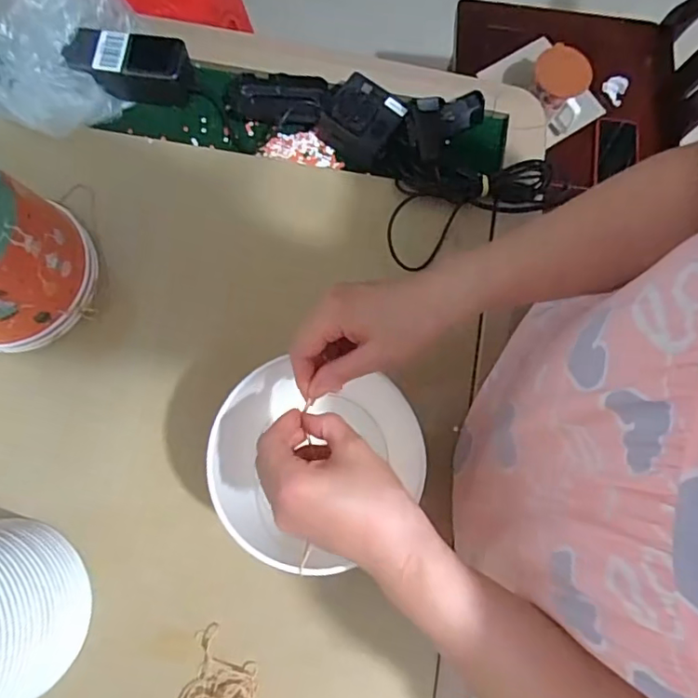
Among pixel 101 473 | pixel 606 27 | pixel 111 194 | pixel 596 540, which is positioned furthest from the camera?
pixel 606 27

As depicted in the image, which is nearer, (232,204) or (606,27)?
(232,204)

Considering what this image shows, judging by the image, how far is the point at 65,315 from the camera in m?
0.547

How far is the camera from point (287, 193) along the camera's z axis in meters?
0.625

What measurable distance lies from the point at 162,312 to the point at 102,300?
6.5 cm

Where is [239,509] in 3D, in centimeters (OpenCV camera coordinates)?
(-8.3, 12.1, 41.2)

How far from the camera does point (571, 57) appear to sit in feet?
3.116

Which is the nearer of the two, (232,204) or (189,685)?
(189,685)

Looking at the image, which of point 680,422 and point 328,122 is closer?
point 680,422

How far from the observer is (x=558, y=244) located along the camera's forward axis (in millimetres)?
367

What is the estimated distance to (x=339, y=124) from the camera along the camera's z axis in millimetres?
595

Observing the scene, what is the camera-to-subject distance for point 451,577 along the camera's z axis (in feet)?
0.997

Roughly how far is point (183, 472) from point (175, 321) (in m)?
0.175

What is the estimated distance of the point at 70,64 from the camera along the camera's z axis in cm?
59.6

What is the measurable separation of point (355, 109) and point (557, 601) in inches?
19.75

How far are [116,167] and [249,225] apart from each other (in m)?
0.160

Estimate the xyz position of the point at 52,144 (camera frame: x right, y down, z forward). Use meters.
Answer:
(-0.330, -0.227, 0.607)

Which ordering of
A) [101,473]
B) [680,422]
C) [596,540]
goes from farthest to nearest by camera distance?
[101,473], [596,540], [680,422]

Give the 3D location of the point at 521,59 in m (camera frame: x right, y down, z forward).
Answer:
(0.325, -0.546, 1.027)

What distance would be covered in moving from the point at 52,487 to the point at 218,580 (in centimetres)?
18.8

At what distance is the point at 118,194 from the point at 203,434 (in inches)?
11.33

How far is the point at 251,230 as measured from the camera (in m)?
0.632

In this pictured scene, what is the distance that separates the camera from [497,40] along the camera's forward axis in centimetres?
108.1
